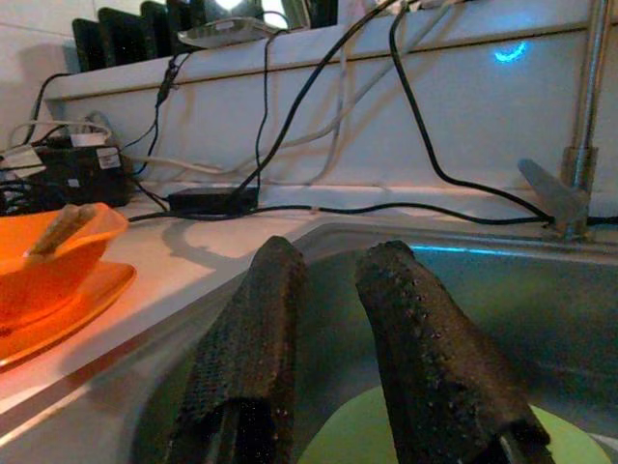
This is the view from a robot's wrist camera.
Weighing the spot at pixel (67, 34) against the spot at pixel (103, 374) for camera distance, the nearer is the spot at pixel (103, 374).
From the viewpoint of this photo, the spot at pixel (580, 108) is 35.5 centimeters away.
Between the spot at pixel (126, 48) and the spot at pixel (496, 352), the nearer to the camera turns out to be the spot at pixel (496, 352).
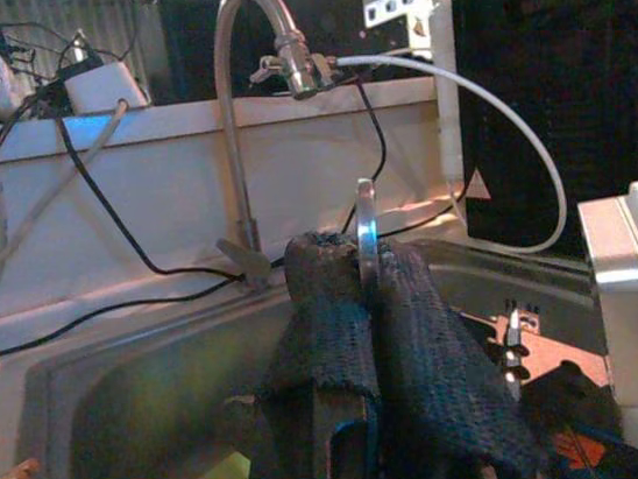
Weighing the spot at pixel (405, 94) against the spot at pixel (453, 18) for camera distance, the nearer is the spot at pixel (453, 18).
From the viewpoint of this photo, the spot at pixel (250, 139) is 61.5 centimeters away.
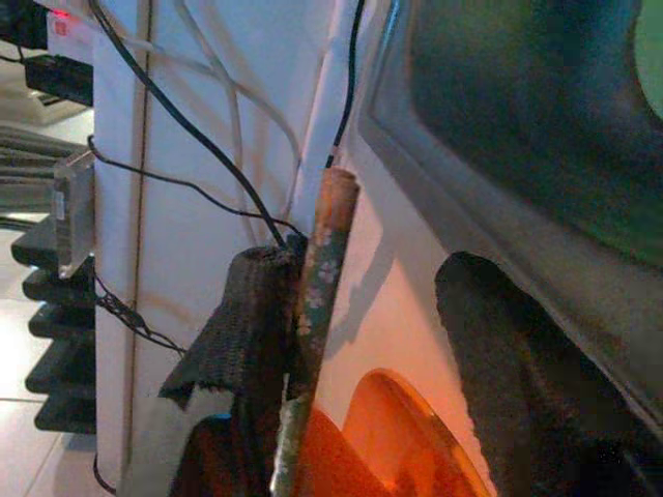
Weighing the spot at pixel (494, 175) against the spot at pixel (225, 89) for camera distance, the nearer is the spot at pixel (494, 175).
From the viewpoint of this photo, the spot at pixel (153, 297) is 48.8 centimeters away.
